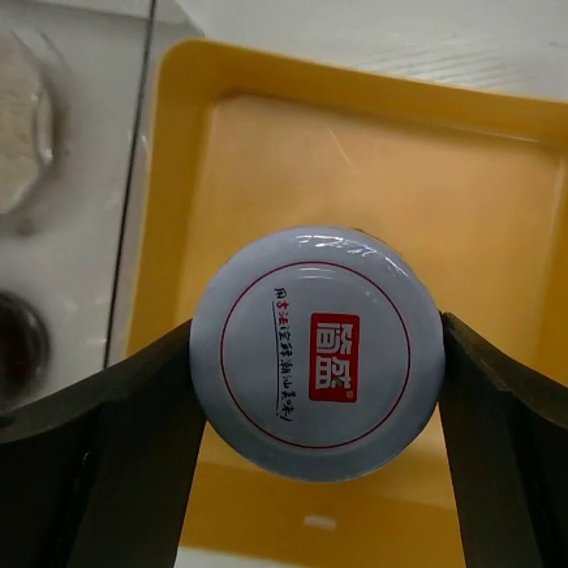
[INFO] the silver-lidded jar located at x=318, y=347 grasp width (inches): 2.2
[INFO] the yellow tray located at x=498, y=190 depth from viewpoint (inches): 10.1
[INFO] camera-to-silver-lidded jar located at x=318, y=347 distance (inches): 4.4
